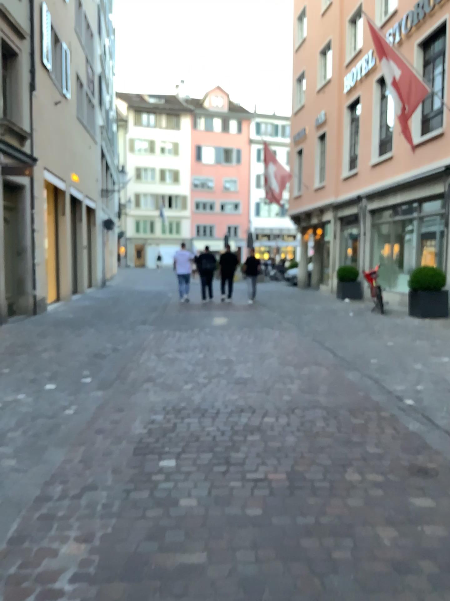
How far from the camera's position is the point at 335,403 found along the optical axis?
175 inches

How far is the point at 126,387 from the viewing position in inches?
196

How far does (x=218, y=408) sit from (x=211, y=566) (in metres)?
2.19

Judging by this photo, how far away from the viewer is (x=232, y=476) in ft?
9.68

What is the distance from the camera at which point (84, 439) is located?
3.62 meters

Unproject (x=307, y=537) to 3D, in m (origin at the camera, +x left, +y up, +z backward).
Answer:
(-0.38, -1.11, -2.30)

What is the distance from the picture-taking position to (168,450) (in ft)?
11.0

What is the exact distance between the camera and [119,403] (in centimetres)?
445

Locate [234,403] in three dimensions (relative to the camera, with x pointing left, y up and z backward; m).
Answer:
(-0.09, -0.96, -4.41)

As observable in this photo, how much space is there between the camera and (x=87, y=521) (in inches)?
97.4

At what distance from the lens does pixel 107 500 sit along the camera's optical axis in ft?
8.82

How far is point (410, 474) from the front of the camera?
2.98 m

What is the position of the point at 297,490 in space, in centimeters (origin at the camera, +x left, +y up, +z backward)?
(-40, -108, -277)

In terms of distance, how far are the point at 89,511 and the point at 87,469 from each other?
56 cm

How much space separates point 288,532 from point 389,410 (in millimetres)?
2209
